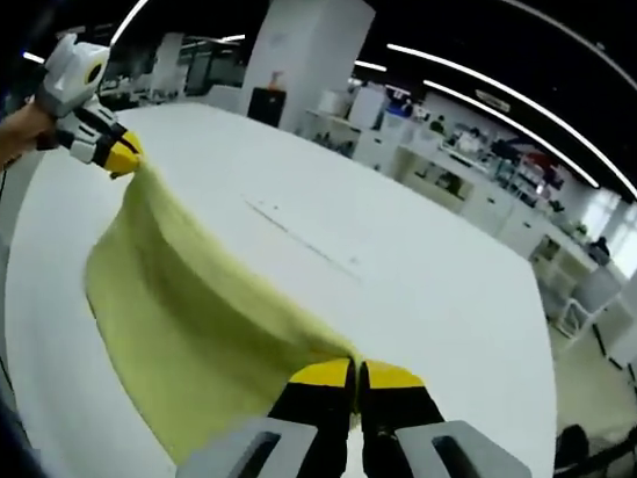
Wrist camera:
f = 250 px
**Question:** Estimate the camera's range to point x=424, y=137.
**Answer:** Depth: 1.976 metres.

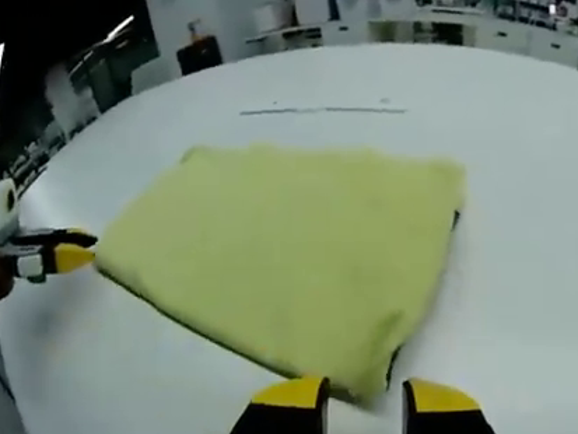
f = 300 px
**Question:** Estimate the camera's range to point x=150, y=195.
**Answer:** Depth: 0.358 metres.

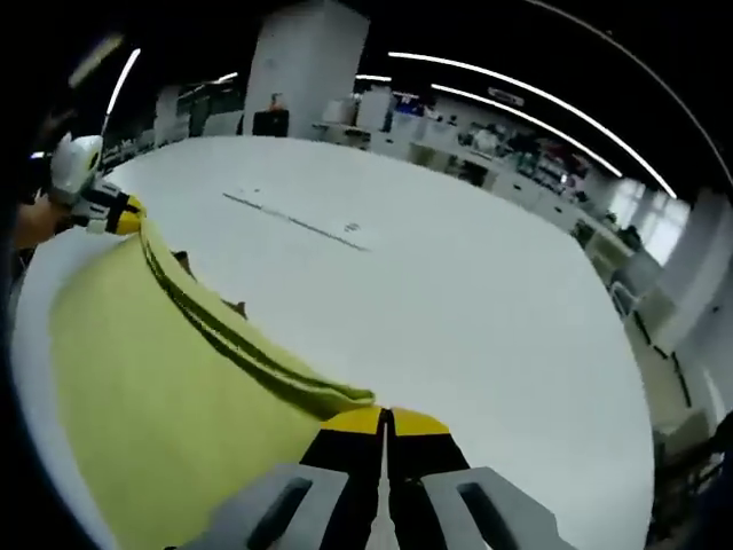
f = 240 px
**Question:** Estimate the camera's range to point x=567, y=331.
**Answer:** Depth: 0.224 metres.

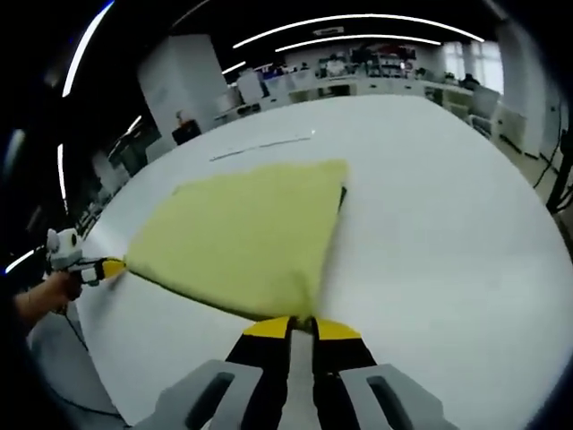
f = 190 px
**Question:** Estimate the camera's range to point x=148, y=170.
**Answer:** Depth: 0.981 metres.

